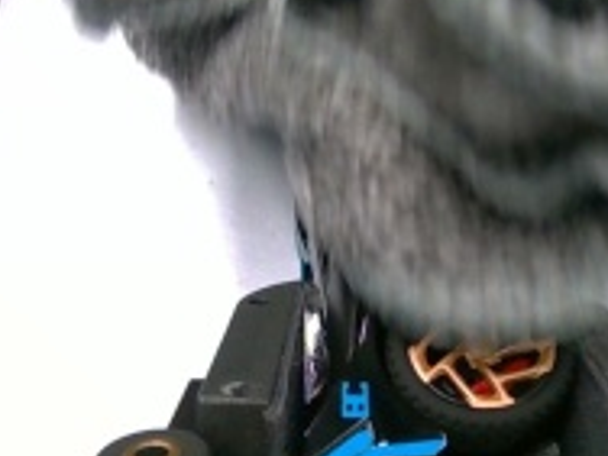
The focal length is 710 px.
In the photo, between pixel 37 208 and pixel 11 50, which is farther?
pixel 11 50

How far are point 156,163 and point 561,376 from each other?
14.2 cm

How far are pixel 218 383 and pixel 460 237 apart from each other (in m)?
0.04

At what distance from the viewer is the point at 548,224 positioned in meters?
0.10

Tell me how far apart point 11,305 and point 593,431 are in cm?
14.1

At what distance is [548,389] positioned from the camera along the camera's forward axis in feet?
0.24

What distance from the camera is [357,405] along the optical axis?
3.01 inches

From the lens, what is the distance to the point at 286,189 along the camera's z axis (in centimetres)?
18.5

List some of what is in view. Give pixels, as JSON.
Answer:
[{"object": "sock", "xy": [470, 95]}]

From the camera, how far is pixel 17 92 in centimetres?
21.9

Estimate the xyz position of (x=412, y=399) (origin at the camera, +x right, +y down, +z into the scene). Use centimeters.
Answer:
(1.2, 1.9, 7.4)

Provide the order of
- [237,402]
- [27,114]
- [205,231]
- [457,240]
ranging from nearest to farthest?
[237,402] < [457,240] < [205,231] < [27,114]

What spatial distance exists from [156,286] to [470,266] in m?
0.10

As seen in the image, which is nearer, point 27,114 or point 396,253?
point 396,253

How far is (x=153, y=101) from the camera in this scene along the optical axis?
21.1 cm

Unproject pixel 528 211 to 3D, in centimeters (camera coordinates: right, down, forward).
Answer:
(3.1, -0.2, 9.7)

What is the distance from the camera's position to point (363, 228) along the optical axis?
3.67 inches

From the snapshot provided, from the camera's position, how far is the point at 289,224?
178 mm
